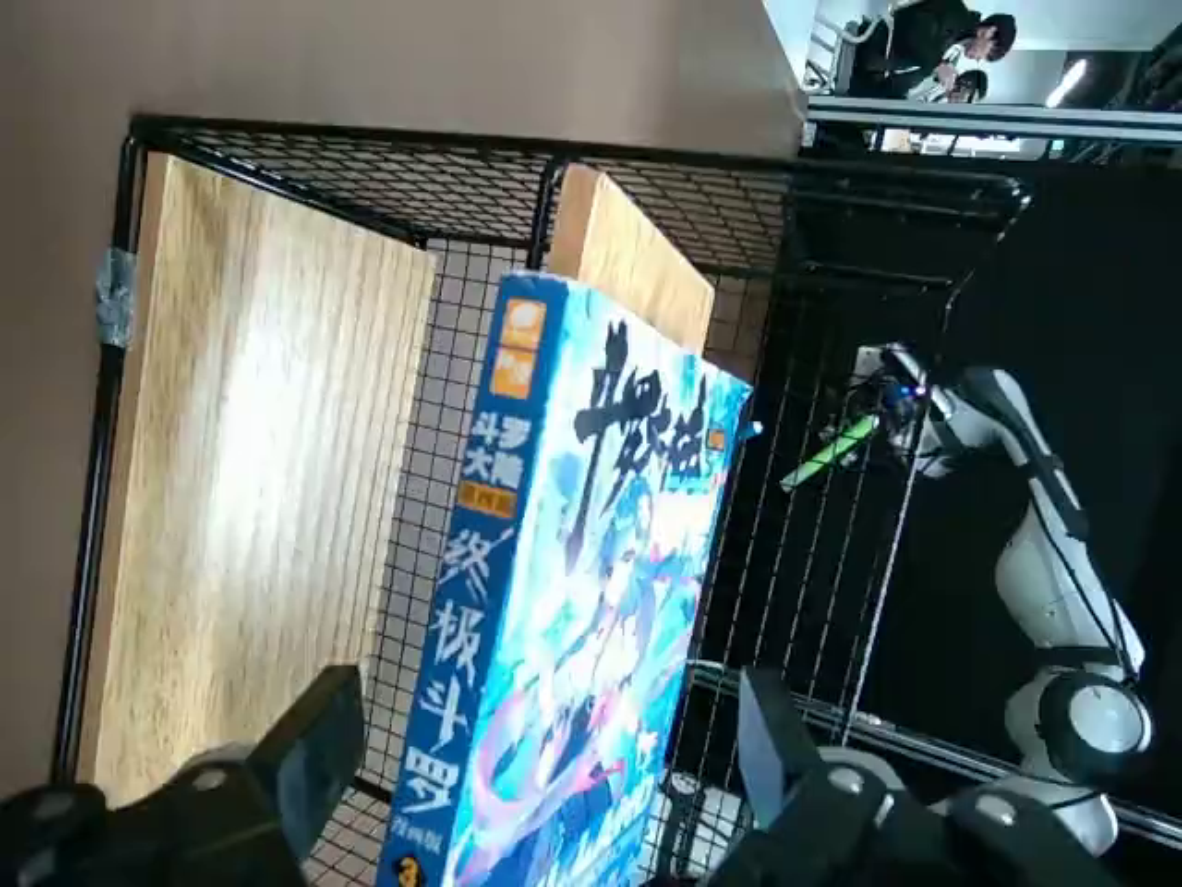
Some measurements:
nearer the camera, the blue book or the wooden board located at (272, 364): the blue book
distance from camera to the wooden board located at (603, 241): 178mm
